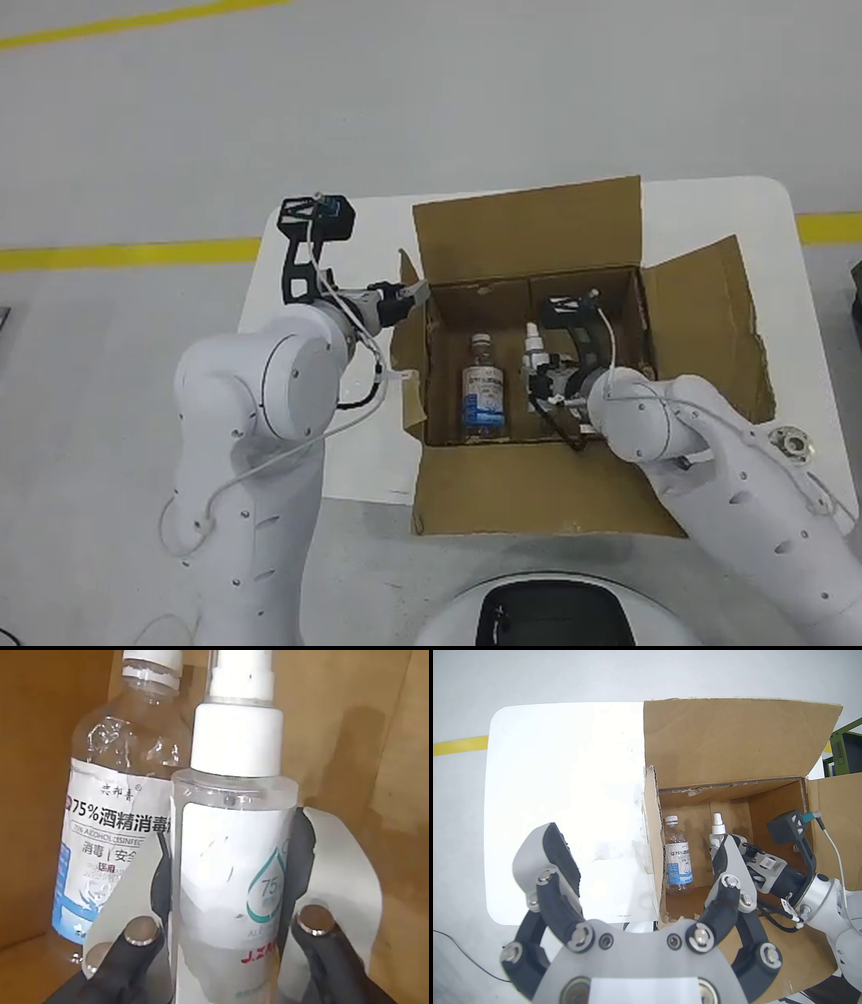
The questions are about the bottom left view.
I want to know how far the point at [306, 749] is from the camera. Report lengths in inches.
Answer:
approx. 7.2in
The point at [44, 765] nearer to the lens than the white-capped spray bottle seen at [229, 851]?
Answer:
no
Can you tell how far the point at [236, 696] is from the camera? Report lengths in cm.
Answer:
approx. 9.4cm
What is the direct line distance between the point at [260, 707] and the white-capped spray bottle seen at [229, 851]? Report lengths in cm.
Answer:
approx. 3.7cm
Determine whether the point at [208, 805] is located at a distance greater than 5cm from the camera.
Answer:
yes
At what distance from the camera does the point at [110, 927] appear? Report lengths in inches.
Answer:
approx. 3.6in
